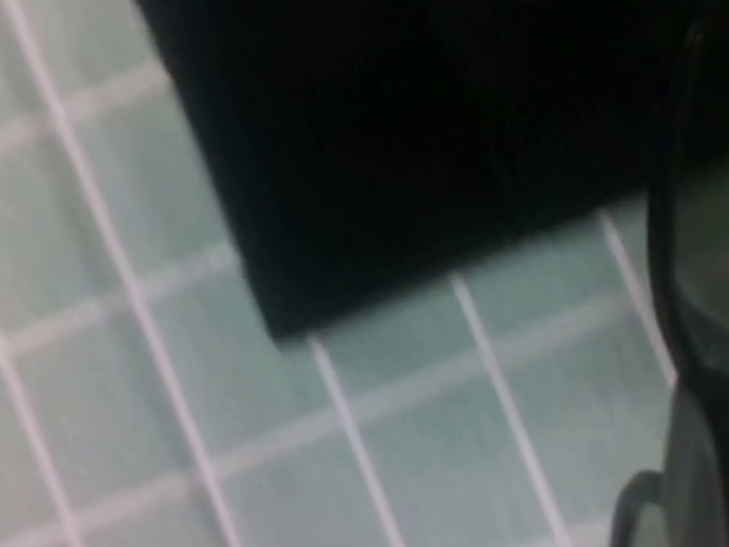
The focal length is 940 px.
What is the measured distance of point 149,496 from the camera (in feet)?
0.89

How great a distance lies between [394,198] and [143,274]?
0.09 m

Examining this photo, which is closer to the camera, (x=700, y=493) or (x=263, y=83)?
(x=700, y=493)

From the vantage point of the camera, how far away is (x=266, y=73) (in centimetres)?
23.5

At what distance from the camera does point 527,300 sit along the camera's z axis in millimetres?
254

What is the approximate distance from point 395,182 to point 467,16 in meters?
0.04

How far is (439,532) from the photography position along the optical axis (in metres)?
0.26

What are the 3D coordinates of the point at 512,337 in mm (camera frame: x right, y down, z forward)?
(40, 18, 255)

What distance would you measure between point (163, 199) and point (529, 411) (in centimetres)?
11.9

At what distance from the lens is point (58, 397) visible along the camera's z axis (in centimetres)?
27.5

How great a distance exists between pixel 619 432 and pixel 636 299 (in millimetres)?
36

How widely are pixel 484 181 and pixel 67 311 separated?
5.06 inches

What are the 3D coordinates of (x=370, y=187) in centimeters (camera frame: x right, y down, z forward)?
(0.2, -2.1, 23.0)

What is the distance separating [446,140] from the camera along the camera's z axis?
22.7cm

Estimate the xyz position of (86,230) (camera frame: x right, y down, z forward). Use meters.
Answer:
(-0.080, -0.012, 0.275)

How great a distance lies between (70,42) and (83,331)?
0.08m

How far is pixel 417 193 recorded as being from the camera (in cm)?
22.8

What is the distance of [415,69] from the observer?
0.750 feet

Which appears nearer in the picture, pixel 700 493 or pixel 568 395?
pixel 700 493

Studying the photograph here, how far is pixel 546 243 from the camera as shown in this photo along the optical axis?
254mm
